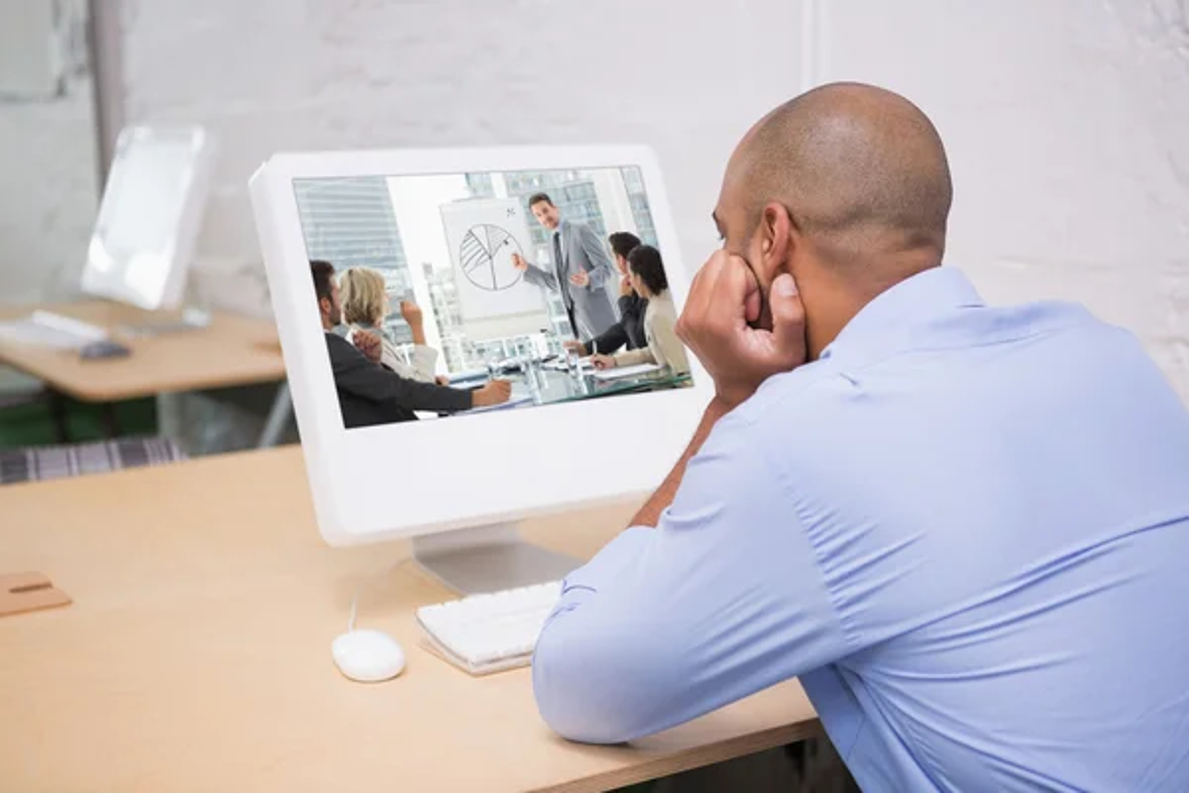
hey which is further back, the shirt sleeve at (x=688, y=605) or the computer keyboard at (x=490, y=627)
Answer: computer keyboard
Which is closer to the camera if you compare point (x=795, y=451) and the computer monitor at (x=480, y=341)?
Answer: point (x=795, y=451)
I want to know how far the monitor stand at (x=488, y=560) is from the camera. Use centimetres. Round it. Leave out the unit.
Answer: 237
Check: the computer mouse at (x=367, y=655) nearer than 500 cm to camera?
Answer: Yes
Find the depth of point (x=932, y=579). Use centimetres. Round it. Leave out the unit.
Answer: 173
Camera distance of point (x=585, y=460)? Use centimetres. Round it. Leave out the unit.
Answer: 226
